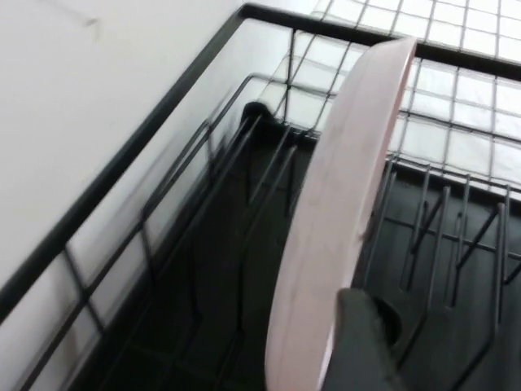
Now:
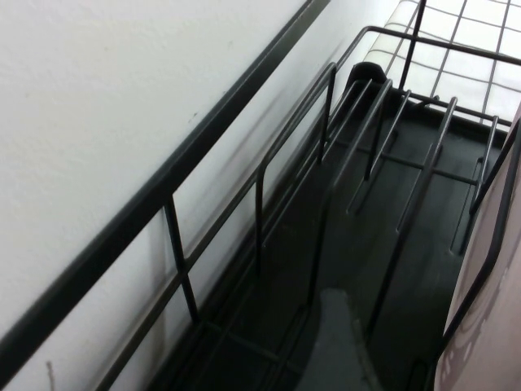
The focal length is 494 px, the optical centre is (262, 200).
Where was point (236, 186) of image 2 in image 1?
[133, 222]
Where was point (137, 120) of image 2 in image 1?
[31, 198]
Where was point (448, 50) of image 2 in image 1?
[333, 83]
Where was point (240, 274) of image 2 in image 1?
[144, 292]
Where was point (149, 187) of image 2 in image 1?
[45, 243]
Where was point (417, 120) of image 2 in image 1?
[300, 149]
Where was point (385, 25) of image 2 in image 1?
[280, 60]
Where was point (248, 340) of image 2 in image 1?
[149, 347]
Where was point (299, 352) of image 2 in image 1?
[190, 353]
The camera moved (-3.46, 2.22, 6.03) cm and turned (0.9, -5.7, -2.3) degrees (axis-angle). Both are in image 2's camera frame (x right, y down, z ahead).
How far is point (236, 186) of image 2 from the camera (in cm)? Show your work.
Same point in image 1: (133, 222)
Lens distortion: small
Corrected for the turn = (133, 222) rotated by (-0.9, 5.7, 2.3) degrees = (183, 225)
Parallax in x = 183 − 236 = -53 px
Pixels from centre = 183 − 262 = -79 px
Depth = (focal length × move right − pixels from centre × move ahead) ÷ parallax = (494 × (-3.46) − (-79) × 6.03) ÷ (-53) = (-1709.24 − (-476.37)) ÷ (-53) = -1232.87 ÷ (-53) = 23.3 cm
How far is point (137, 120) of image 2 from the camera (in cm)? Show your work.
Same point in image 1: (31, 198)
Lens distortion: small
Corrected for the turn = (31, 198) rotated by (-0.9, 5.7, 2.3) degrees = (89, 198)
Parallax in y = 198 − 120 = 78 px
Pixels from centre = 198 − 200 = -2 px
Depth = (focal length × move down − pixels from centre × move ahead) ÷ parallax = (494 × 2.22 − (-2) × 6.03) ÷ 78 = (1096.68 − (-12.06)) ÷ 78 = 1108.74 ÷ 78 = 14.2 cm
